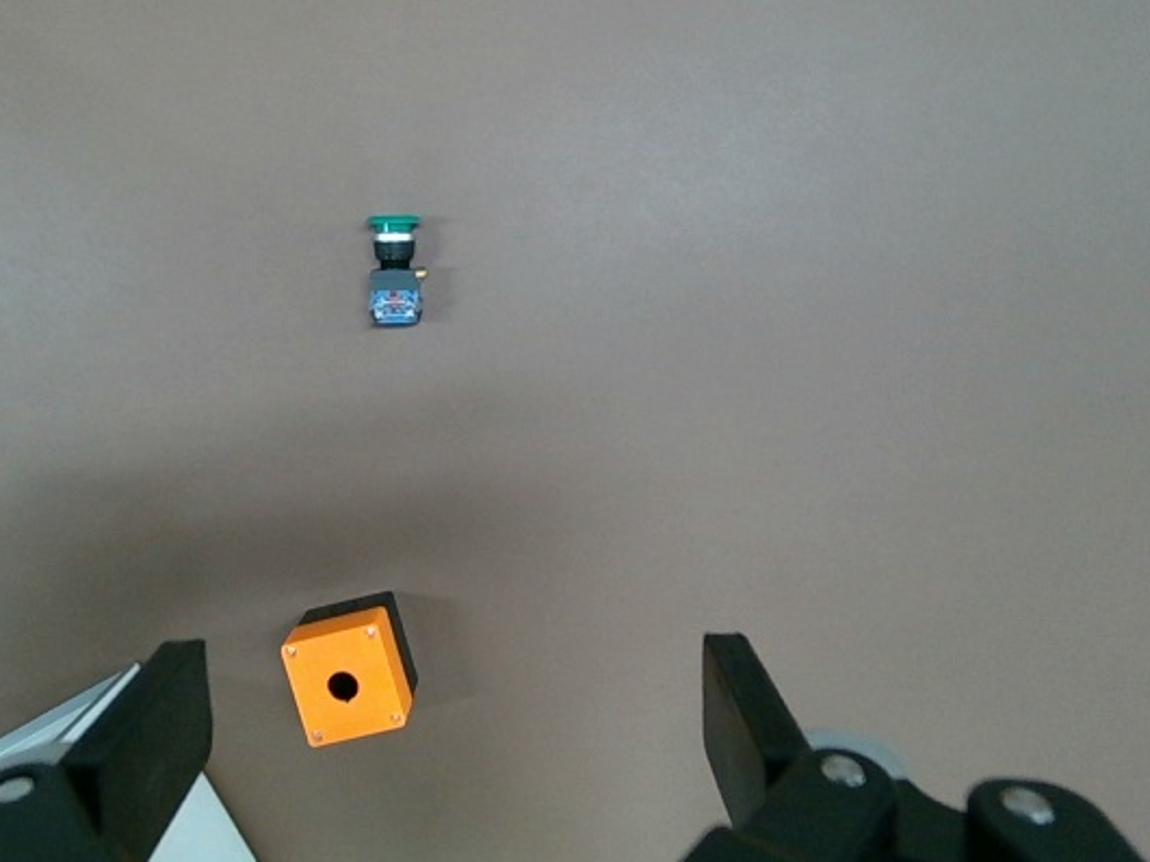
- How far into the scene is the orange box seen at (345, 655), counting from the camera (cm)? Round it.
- around 59 centimeters
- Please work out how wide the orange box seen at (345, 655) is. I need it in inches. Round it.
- around 3 inches
